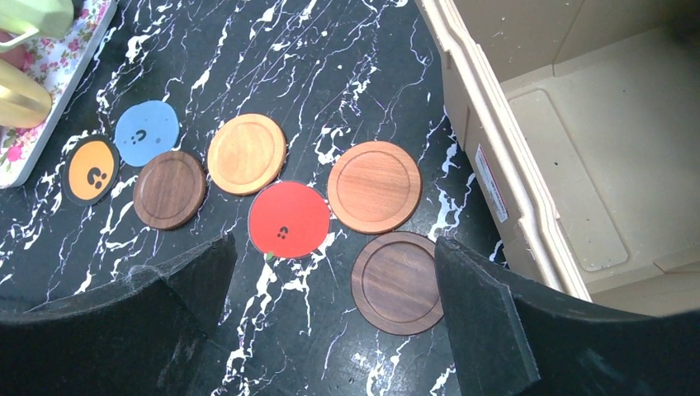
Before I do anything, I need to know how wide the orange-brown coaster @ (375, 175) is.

0.088m or so.

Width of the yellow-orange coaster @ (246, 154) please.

Probably around 0.089m.

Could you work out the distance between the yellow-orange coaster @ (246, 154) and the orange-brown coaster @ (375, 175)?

Just about 0.141m.

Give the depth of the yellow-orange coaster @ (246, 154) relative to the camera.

The yellow-orange coaster @ (246, 154) sits about 0.377m away.

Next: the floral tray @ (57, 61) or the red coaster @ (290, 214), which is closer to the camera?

It's the red coaster.

